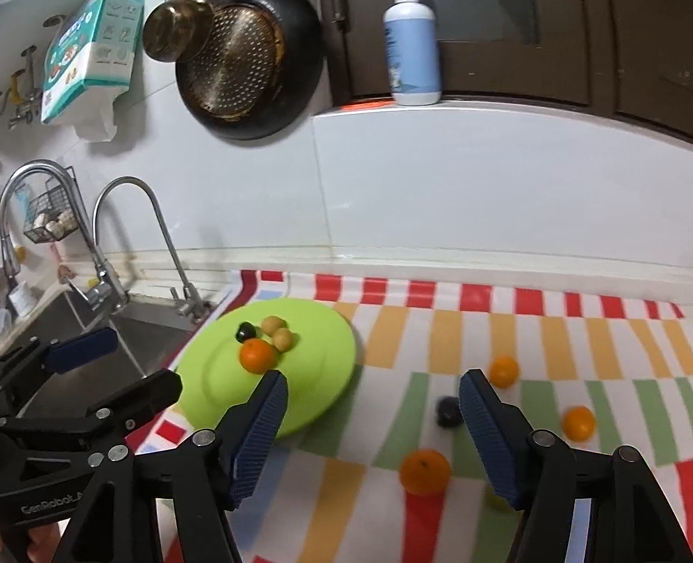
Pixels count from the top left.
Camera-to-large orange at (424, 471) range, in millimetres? 198 millimetres
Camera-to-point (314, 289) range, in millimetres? 468 millimetres
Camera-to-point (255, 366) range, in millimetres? 331 millimetres
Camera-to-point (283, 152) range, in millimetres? 394 millimetres
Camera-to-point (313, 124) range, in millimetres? 362 millimetres
